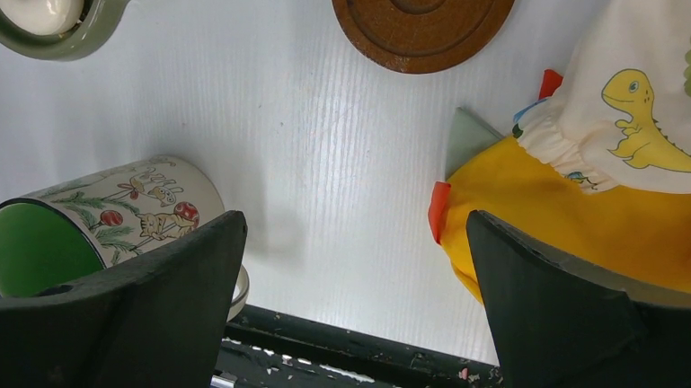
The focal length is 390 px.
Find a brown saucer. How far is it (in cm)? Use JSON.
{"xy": [423, 6], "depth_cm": 22.9}
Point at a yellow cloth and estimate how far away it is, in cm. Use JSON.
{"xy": [661, 237], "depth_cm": 21.7}
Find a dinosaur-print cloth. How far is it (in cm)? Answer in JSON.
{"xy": [634, 127], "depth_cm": 15.7}
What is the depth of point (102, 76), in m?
0.31
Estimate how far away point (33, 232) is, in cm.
24.7
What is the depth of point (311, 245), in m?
0.30
